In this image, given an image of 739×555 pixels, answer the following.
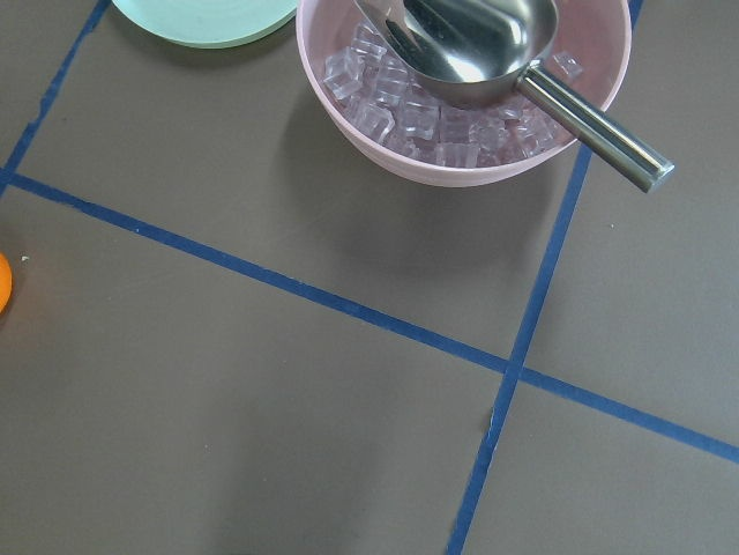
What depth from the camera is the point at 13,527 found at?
34.8 cm

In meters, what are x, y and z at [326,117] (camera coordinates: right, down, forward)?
(-0.034, -0.120, 0.406)

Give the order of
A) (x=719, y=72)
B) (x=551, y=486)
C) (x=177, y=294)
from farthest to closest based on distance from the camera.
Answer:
(x=719, y=72)
(x=177, y=294)
(x=551, y=486)

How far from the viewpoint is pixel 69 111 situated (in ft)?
1.339

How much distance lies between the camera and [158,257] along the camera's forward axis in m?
0.385

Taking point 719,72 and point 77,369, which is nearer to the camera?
point 77,369

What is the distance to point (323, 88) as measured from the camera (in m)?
0.337

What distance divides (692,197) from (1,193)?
51.1cm

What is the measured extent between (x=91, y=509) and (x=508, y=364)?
294mm

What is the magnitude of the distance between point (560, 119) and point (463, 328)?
15.2 cm

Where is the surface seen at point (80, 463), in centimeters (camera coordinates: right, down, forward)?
(-19.5, 12.5, 35.7)

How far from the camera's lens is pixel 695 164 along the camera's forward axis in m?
0.397

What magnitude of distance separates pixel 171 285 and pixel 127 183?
0.086 m

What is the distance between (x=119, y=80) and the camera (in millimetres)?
413

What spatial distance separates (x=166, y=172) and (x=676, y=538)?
1.419ft

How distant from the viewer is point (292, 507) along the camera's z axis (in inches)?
13.82

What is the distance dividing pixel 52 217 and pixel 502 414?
1.154ft

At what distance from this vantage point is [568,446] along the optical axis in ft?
1.173

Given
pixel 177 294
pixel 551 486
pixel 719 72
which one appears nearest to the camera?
pixel 551 486

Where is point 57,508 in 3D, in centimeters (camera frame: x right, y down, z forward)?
(-20.7, 15.3, 35.1)

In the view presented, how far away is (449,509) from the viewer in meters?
0.350

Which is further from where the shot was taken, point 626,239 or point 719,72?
point 719,72

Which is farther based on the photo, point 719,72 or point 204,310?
point 719,72
